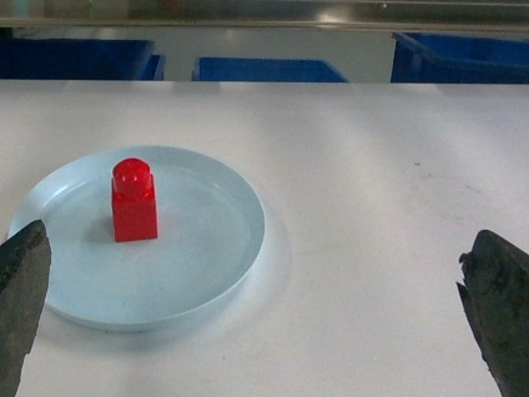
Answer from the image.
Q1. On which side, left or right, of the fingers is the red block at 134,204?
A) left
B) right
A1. A

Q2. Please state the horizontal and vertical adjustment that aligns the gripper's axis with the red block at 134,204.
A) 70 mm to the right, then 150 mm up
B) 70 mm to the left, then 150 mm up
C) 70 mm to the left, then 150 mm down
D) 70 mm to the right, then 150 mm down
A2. C

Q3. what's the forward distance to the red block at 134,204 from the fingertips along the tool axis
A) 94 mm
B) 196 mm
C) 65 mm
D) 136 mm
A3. B

